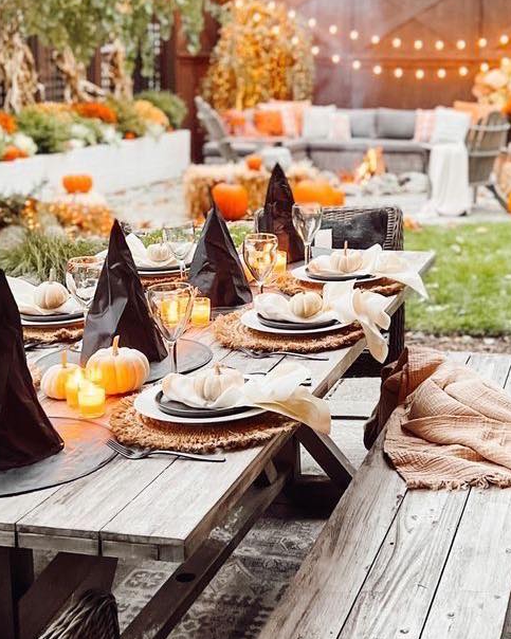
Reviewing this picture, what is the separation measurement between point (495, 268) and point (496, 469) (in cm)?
493

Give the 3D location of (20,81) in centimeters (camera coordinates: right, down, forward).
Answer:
(-238, -240, 1142)

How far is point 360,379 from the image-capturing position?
17.6ft

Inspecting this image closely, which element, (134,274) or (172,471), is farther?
(134,274)

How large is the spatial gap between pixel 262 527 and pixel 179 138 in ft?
33.7

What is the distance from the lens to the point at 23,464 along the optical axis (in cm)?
205

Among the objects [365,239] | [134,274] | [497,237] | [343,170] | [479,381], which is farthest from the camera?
[343,170]

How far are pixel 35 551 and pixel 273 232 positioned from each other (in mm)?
1315

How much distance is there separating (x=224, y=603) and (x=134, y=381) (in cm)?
98

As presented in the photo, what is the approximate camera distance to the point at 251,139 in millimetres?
12577

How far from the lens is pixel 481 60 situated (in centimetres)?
1389

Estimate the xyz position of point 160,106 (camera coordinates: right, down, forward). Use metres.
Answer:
(-1.14, -2.55, 13.52)

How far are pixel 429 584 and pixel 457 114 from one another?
1072 cm

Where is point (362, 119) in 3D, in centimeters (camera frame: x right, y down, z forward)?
(125, -235, 1326)

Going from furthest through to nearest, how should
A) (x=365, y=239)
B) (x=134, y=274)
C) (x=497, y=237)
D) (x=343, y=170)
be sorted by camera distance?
(x=343, y=170) → (x=497, y=237) → (x=365, y=239) → (x=134, y=274)

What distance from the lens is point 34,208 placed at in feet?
24.2

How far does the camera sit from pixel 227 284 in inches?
128

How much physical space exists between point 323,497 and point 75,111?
8781 mm

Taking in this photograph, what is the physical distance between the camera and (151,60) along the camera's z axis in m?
9.78

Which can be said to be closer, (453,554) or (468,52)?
(453,554)

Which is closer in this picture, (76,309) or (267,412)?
(267,412)

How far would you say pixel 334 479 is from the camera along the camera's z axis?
139 inches

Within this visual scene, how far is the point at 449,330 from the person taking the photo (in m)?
6.08
